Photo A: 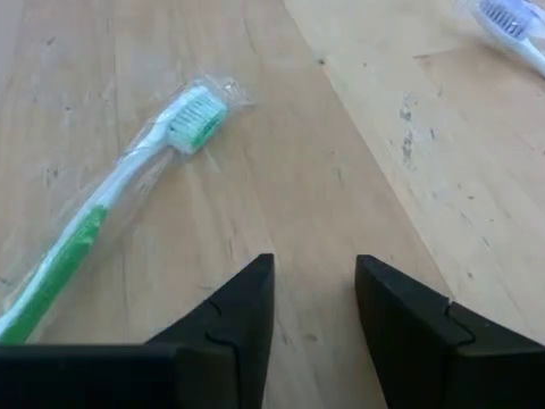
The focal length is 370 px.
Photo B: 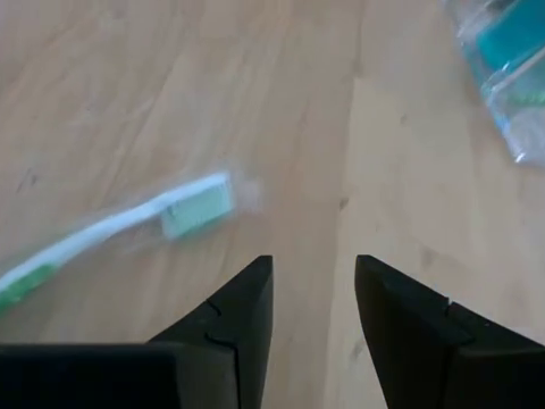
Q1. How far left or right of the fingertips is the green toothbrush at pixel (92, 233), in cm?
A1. Something like 7.1 centimeters left.

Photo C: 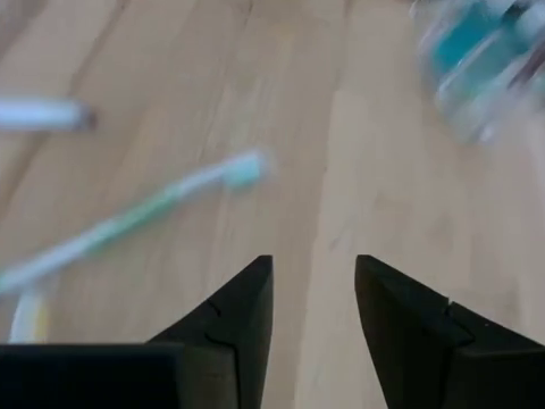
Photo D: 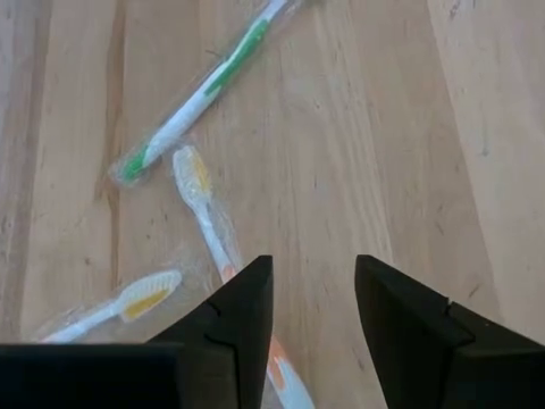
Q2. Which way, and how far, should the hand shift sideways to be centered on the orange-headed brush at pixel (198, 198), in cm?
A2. About 5.3 centimeters left.

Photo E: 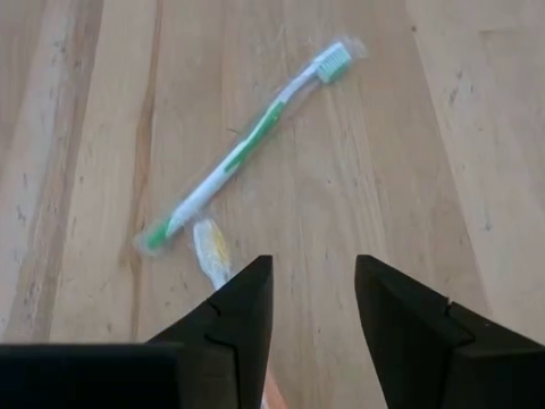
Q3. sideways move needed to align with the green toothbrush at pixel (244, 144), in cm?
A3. Close to 3.2 centimeters left.

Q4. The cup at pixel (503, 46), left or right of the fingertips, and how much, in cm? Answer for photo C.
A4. 19.9 centimeters right, approximately.

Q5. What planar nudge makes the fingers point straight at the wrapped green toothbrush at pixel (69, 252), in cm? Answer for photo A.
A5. 7.5 centimeters left and 0.3 centimeters up in the gripper's own frame.

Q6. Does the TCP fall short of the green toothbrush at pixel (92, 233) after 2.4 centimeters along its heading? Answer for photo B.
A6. No.

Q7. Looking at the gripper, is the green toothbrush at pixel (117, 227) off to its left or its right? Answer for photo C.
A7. I'd say left.

